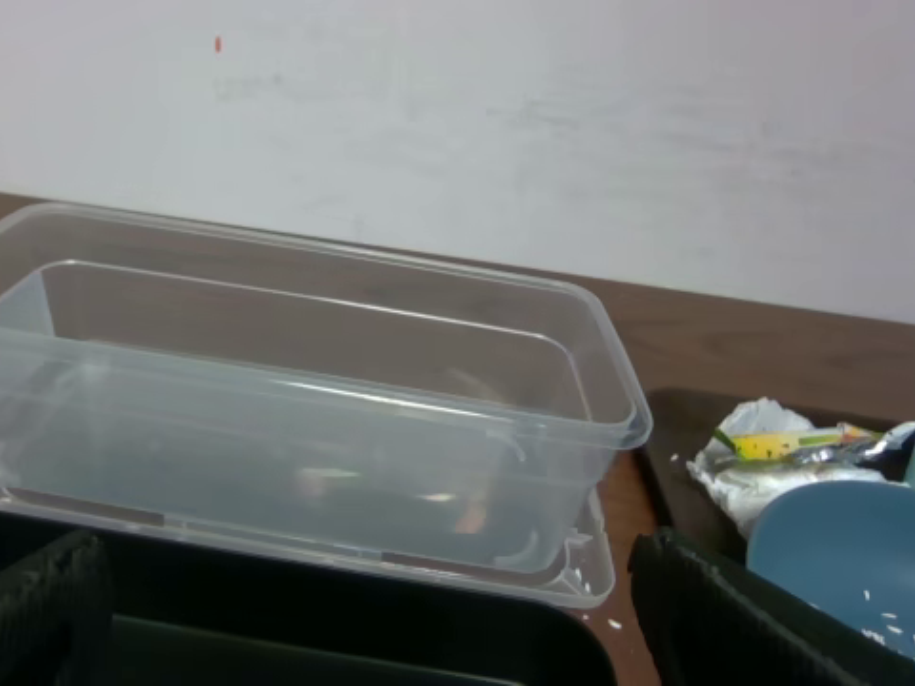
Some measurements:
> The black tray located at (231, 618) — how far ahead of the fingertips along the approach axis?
111 millimeters
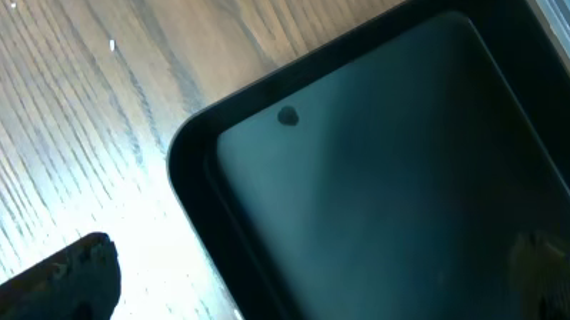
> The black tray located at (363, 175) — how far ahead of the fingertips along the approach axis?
136 millimeters
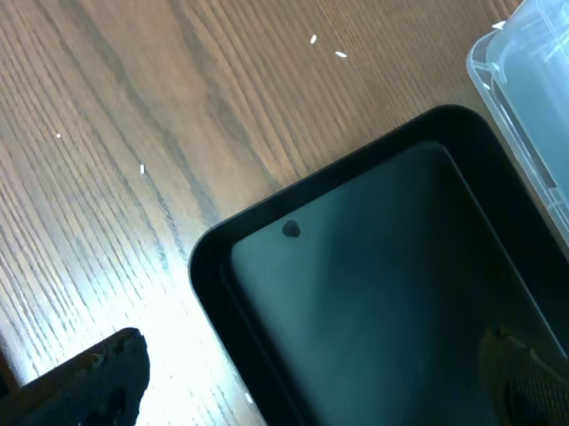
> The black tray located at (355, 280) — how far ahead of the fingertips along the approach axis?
136 millimeters
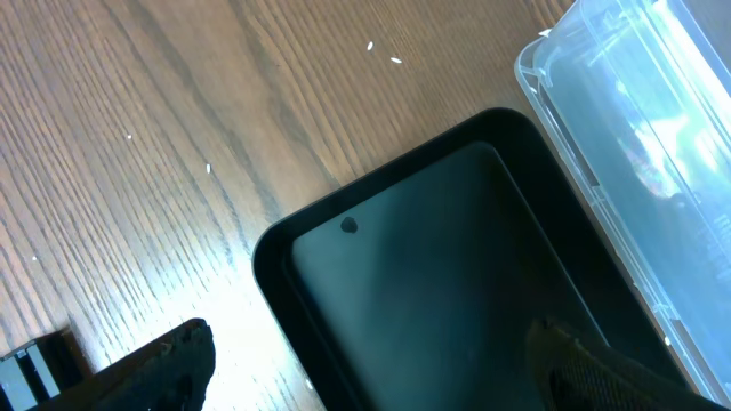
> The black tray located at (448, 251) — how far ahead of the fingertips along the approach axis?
142 millimeters
